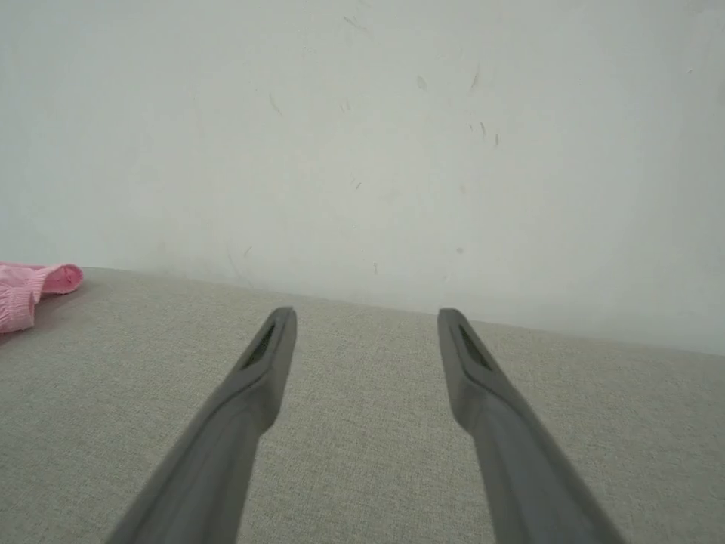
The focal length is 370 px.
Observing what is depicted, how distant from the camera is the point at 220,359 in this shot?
1.184ft

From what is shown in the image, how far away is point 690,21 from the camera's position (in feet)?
1.137

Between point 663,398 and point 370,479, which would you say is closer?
point 370,479

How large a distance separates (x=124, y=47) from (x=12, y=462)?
54.7 centimetres

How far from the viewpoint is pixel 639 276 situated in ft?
1.588

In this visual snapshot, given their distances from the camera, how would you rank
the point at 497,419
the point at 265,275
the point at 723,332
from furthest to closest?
the point at 265,275 > the point at 723,332 > the point at 497,419

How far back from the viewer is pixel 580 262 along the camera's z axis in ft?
1.631

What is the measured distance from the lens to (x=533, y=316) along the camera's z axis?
1.824ft

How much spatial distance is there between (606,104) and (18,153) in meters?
0.981

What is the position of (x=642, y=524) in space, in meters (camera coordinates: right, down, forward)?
(0.177, 0.160, 0.225)

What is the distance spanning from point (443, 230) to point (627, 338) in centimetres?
31.0

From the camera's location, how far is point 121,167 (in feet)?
2.118

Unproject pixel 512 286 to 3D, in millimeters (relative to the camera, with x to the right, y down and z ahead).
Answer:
(219, 22, 543)

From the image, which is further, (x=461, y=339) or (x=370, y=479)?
(x=370, y=479)

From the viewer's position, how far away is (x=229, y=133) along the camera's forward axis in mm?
552

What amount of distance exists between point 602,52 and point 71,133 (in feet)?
2.633

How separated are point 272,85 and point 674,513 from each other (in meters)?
0.584

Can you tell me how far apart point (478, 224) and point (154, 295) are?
0.440 metres

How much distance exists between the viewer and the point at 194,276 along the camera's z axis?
729 millimetres

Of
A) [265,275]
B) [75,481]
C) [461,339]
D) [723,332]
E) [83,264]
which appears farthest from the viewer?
[83,264]

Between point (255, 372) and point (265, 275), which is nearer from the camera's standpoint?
point (255, 372)

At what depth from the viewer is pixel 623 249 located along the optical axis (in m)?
0.473

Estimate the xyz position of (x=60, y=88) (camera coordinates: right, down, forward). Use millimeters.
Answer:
(-496, -303, 601)
